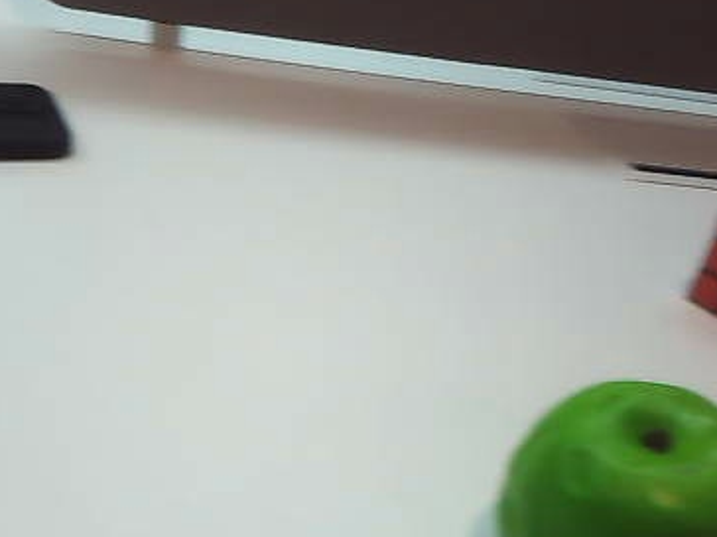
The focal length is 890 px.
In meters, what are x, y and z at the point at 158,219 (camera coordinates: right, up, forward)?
(-0.100, 0.025, 0.443)

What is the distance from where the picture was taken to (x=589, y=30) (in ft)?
2.304

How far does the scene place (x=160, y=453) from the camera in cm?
30.4

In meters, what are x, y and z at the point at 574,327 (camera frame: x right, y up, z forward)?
(0.102, -0.028, 0.434)

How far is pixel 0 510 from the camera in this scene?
0.878 feet

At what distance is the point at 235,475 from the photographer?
0.991 ft

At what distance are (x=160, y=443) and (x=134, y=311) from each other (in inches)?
3.18

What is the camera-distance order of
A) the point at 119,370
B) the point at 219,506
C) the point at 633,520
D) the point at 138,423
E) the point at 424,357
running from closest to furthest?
the point at 633,520 < the point at 219,506 < the point at 138,423 < the point at 119,370 < the point at 424,357

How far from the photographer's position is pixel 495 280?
1.502 feet

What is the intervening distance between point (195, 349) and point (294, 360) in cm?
4.1

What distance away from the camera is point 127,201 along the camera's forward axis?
0.451m

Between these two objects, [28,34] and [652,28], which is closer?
[28,34]

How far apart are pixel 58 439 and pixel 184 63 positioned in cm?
39.6

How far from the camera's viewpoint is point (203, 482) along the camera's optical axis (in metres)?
0.296

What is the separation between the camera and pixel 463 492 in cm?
31.9

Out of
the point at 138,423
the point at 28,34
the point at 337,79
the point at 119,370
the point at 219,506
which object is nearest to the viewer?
the point at 219,506

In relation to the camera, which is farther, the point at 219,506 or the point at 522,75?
the point at 522,75

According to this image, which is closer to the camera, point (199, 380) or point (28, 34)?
point (199, 380)

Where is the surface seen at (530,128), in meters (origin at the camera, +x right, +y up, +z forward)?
(0.123, 0.100, 0.661)

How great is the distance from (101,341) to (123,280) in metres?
0.046

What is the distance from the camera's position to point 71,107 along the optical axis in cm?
53.6

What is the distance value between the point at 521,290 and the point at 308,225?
4.46 inches

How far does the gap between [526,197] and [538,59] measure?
195 mm
